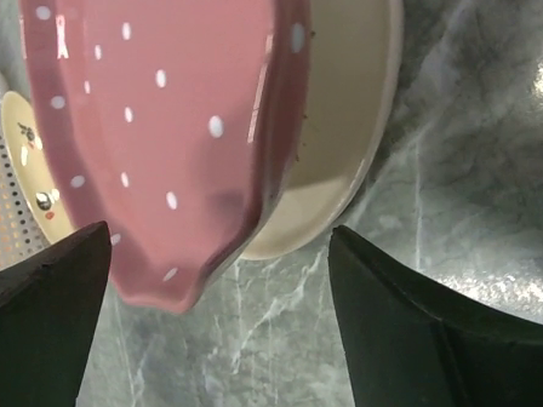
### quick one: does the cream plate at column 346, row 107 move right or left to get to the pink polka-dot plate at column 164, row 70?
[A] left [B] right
A

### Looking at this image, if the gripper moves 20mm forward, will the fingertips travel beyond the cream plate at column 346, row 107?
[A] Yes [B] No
B

